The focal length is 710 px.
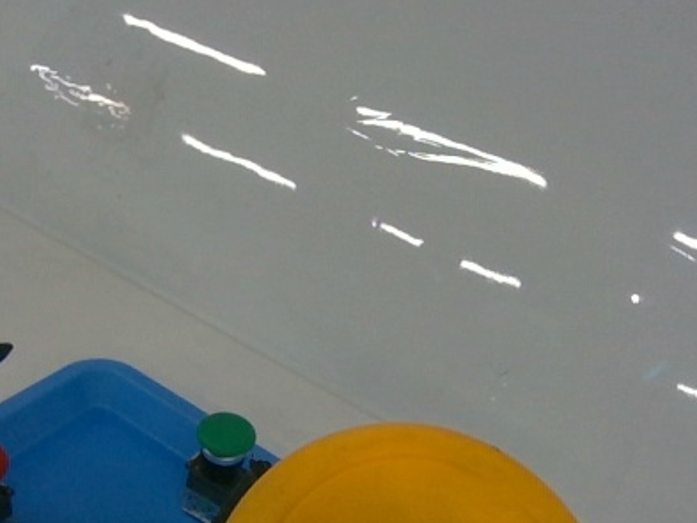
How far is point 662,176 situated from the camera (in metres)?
0.56

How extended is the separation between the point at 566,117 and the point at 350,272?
21.8cm

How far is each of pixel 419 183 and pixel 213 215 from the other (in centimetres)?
20.5

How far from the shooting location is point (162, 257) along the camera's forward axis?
27.97 inches

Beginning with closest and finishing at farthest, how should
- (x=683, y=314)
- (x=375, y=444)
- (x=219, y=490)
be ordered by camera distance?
1. (x=375, y=444)
2. (x=219, y=490)
3. (x=683, y=314)

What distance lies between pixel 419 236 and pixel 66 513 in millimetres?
356

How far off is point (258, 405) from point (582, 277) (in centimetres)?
28.4

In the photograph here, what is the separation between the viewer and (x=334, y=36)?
0.65 m

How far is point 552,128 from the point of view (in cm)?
58.7

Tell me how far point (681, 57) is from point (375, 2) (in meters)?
0.25

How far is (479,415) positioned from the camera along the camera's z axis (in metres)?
0.60

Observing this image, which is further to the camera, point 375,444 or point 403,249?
point 403,249

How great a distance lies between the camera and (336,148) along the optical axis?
65.0 centimetres

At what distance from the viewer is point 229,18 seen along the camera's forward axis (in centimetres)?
68.8

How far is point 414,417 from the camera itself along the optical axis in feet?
2.03

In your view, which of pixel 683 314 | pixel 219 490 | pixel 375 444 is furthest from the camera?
pixel 683 314

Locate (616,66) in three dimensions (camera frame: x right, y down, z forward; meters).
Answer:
(0.204, -0.148, 0.572)

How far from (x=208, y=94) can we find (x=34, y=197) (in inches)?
9.33

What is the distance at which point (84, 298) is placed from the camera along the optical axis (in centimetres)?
66.1

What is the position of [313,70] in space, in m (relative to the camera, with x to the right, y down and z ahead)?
(-0.033, -0.172, 0.659)

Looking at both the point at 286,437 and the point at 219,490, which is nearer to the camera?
the point at 219,490

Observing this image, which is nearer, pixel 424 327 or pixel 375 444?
pixel 375 444

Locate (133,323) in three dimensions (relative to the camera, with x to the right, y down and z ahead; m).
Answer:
(-0.199, 0.057, 0.646)
